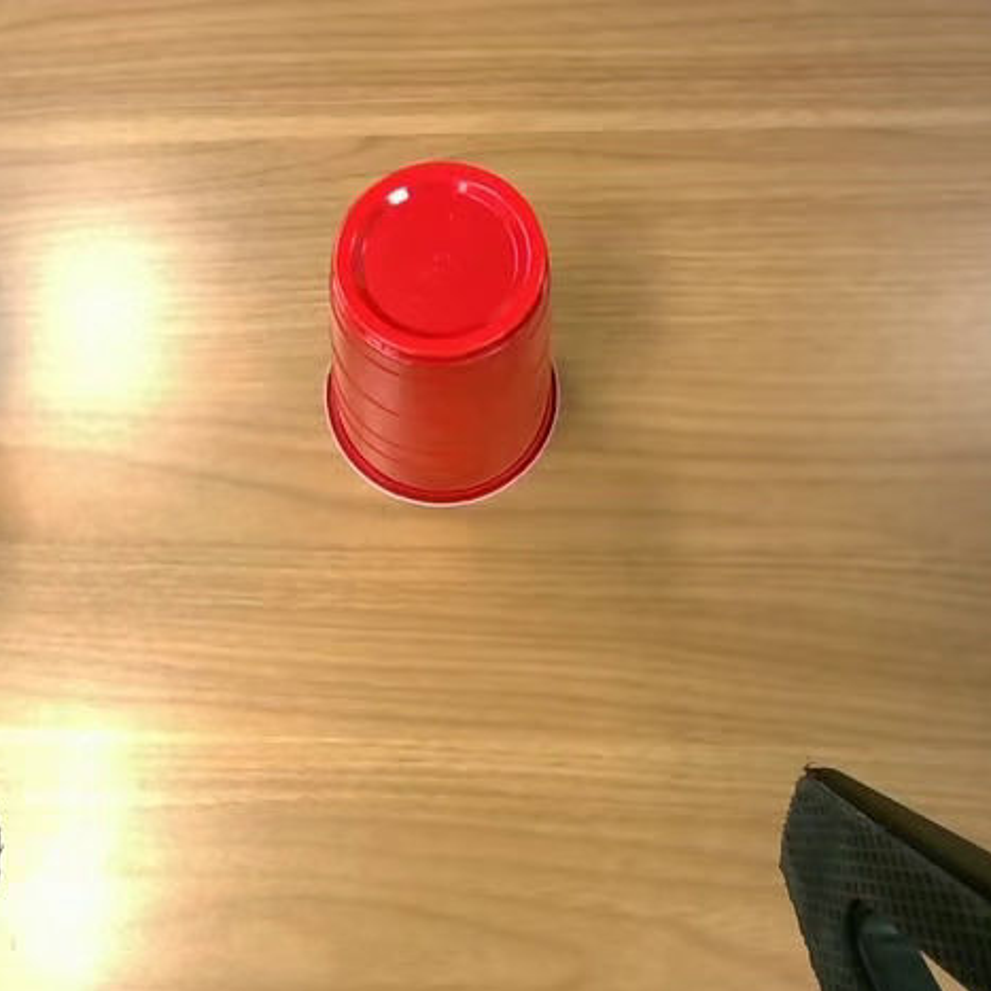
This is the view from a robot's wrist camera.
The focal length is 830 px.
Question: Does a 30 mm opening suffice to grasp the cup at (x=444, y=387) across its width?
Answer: nope

